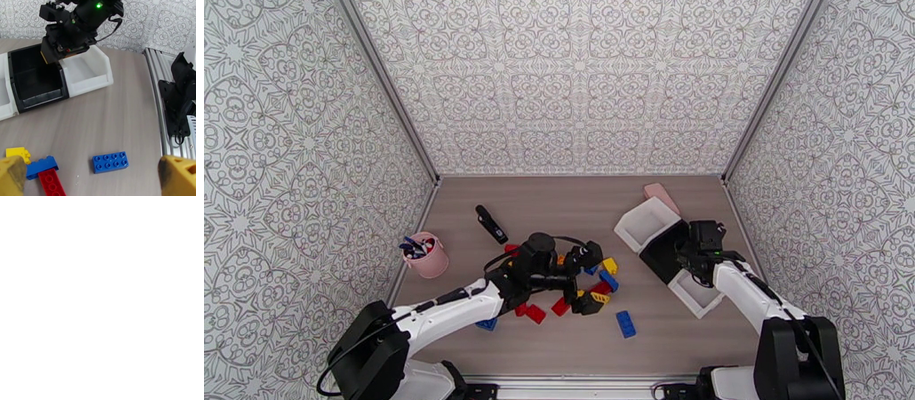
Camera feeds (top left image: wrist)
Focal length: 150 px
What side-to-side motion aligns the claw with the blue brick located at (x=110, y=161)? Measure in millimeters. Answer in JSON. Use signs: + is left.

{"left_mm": -37}

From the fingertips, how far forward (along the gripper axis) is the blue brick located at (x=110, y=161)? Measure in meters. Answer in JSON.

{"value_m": 0.111}

